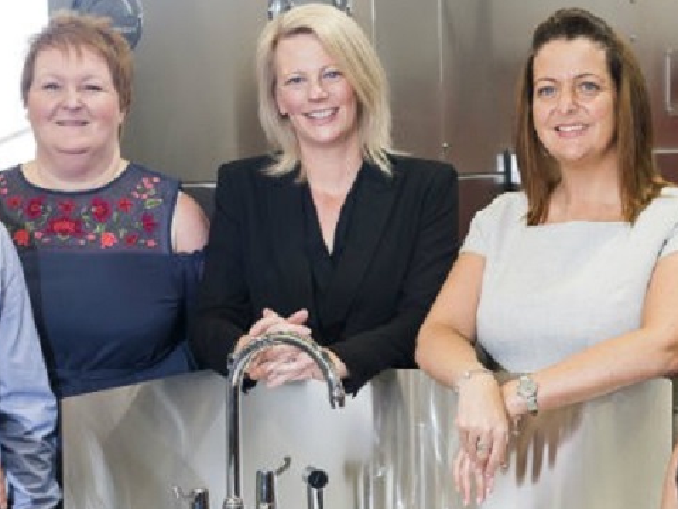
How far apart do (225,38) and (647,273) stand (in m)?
1.34

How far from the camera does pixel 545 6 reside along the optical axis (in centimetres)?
455

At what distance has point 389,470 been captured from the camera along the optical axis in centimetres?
290

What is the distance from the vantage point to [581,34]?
290 cm

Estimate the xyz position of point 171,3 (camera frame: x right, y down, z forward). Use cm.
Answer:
(-34, -51, 389)

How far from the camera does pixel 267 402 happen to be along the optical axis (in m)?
2.95

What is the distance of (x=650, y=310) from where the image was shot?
9.15 feet

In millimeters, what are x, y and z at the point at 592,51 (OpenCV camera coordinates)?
(388, -310, 2894)

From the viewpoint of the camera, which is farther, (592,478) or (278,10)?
(278,10)

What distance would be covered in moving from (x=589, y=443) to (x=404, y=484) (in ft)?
1.03

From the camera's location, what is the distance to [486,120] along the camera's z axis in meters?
4.23

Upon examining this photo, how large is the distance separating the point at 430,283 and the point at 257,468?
41 centimetres

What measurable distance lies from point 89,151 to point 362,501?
29.7 inches

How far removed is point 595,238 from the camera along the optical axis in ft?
9.42

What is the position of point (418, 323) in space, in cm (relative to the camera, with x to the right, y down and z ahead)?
(13, 11, 301)

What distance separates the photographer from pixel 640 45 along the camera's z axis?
521 centimetres

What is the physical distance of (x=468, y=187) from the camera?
4.11 m

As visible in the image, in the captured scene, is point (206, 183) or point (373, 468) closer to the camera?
point (373, 468)

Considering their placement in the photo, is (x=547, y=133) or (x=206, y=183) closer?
(x=547, y=133)

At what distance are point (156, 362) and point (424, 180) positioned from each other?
1.78 feet

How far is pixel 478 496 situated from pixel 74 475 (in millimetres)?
591
